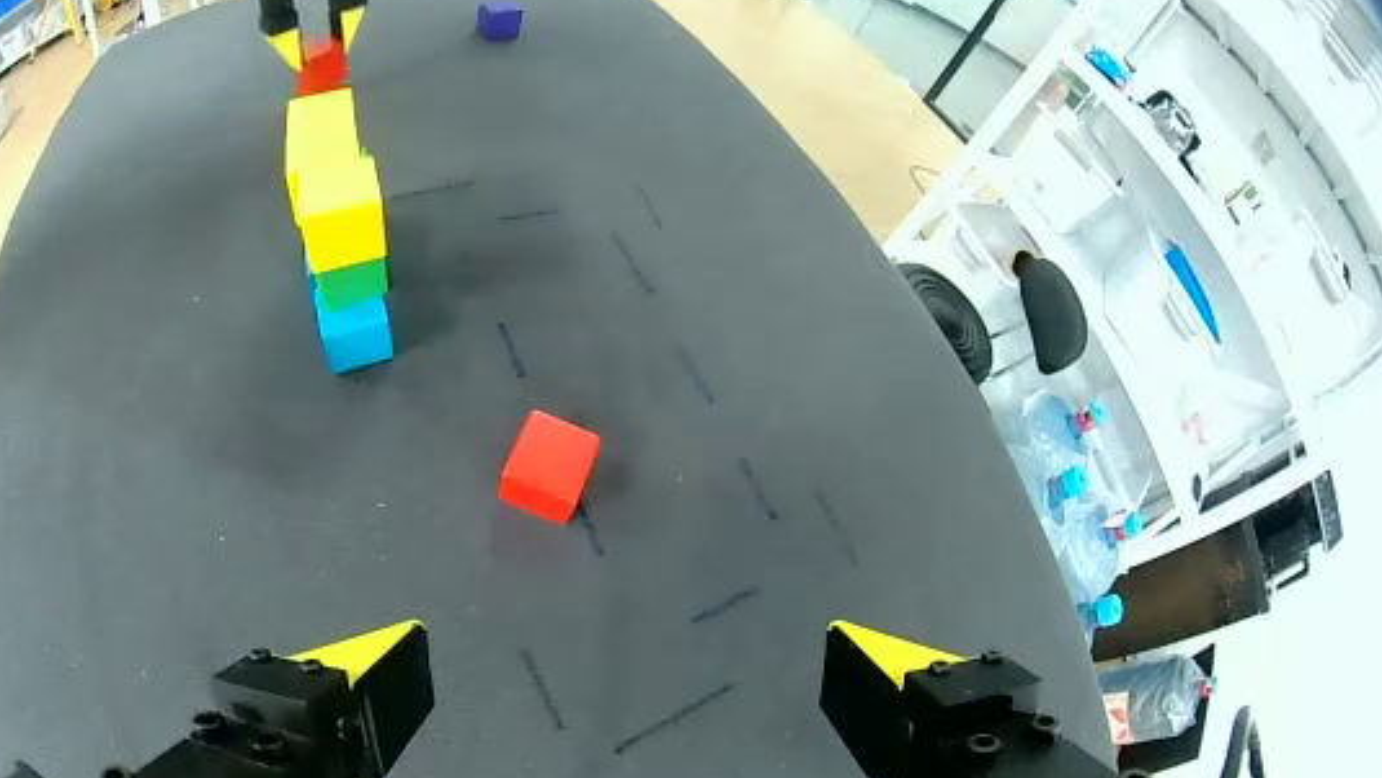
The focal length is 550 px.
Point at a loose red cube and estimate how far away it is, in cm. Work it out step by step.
Position in the image: (548, 466)
Edge pixels: (509, 451), (588, 483)
Apparent size = sqrt((588 - 509)**2 + (483 - 451)**2) = 85 px
Physical size ~ 3.2 cm
Distance from the camera = focal length * physical size / apparent size = 550 * 3.2 / 85 = 20.7 cm
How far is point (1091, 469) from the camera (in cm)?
91.6
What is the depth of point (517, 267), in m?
0.273
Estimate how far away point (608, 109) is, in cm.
35.8
